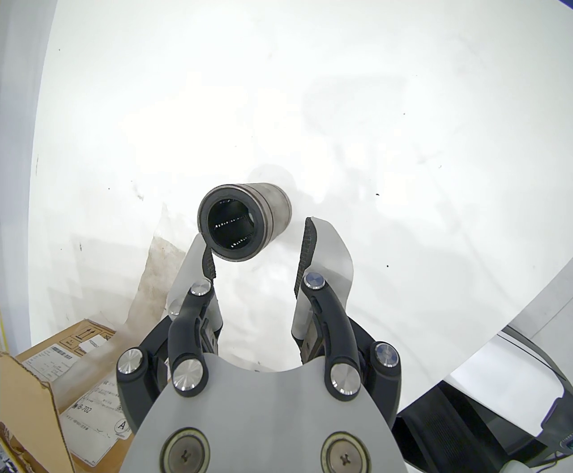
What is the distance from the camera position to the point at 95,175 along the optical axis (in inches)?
10.94

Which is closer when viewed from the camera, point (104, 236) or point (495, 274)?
point (495, 274)

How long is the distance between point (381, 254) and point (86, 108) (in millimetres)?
372

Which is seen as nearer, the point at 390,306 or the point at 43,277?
the point at 390,306

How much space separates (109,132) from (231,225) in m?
0.210

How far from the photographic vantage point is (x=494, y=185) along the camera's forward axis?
0.135 m

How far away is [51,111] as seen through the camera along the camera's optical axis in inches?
11.14

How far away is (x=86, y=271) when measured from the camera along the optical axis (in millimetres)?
334

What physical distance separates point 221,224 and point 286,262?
0.251 feet

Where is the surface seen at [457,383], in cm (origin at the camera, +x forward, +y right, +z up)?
(44.6, 44.2, -34.9)

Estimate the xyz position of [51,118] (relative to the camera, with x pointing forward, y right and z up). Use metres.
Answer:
(0.286, -0.302, 0.160)

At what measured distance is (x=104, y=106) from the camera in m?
0.247

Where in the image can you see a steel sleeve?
(245,218)

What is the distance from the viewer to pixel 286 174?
189 millimetres

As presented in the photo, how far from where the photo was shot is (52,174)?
0.312 m

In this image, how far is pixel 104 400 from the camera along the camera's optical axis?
22.7cm

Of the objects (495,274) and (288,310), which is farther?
(288,310)

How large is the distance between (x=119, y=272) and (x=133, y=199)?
115 millimetres
